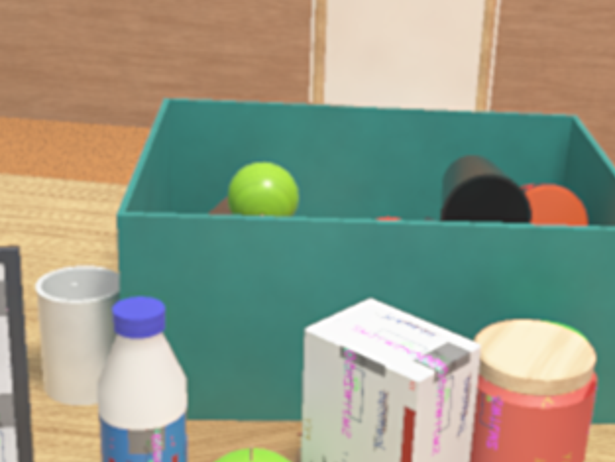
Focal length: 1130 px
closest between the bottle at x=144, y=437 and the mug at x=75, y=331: the bottle
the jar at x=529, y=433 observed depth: 70.3 cm
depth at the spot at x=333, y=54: 261.5 cm
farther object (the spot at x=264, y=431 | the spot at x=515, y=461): the spot at x=264, y=431
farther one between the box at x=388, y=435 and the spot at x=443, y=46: the spot at x=443, y=46
